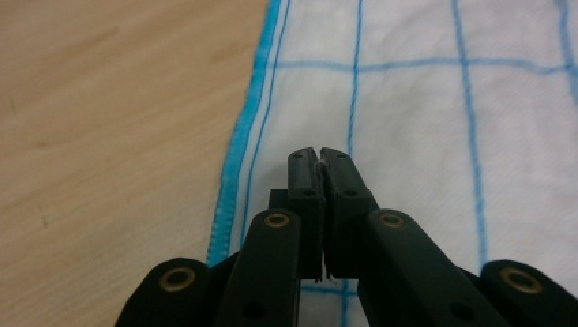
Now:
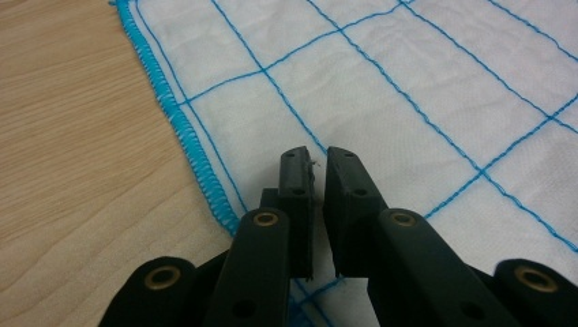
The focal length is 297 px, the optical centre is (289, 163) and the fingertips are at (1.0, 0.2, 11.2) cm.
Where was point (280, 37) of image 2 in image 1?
[393, 44]
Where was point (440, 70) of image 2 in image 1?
out of view
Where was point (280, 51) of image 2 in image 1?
[383, 57]
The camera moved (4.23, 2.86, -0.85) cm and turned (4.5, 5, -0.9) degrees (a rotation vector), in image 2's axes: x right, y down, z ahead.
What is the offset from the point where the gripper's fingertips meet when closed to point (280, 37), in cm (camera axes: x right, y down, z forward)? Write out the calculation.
Match in image 1: (393, 44)
Lens distortion: small
With the camera's turn undone = (393, 44) rotated by (-4.5, -5, 0.9) degrees = (364, 74)
Disparity in x = 364 - 280 = 84 px
Pixels from centre = 364 - 289 = 75 px
Depth = (focal length × move right - pixels from centre × move ahead) / disparity = (297 × 4.23 - 75 × (-0.85)) / 84 = (1256.31 - (-63.75)) / 84 = 1320.06 / 84 = 15.7 cm
Right of the camera = (x - centre x) × depth / focal length = (280 - 289) × 15.7 / 297 = -0.5 cm
Down from the camera = (y - centre y) × depth / focal length = (37 - 163) × 15.7 / 297 = -6.7 cm
From the fingertips = (right, down, depth) - fingertips = (-0.5, -6.7, 15.7) - (1.0, 0.2, 11.2) = (-1.5, -6.9, 4.5) cm
Would the fingertips close on that exact spot? no
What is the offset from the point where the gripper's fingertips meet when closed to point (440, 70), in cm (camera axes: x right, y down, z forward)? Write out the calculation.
Match in image 1: out of view, so can't triangulate
Depth ≈ 14.5 cm
Right of the camera = (x - centre x) × depth / focal length = (440 - 289) × 14.5 / 297 = 7.4 cm
Down from the camera = (y - centre y) × depth / focal length = (70 - 163) × 14.5 / 297 = -4.5 cm
From the fingertips = (right, down, depth) - fingertips = (7.4, -4.5, 14.5) - (1.0, 0.2, 11.2) = (6.4, -4.7, 3.3) cm
Would the fingertips close on that exact spot? no
